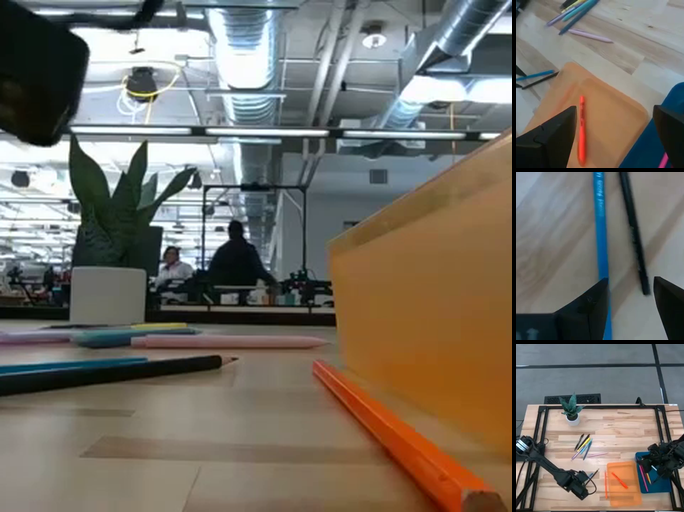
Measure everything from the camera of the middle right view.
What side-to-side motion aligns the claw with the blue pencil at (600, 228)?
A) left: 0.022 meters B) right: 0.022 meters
A)

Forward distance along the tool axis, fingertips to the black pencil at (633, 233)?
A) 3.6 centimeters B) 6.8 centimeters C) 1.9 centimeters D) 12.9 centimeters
C)

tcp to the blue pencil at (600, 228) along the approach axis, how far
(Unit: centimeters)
1.4 centimeters.

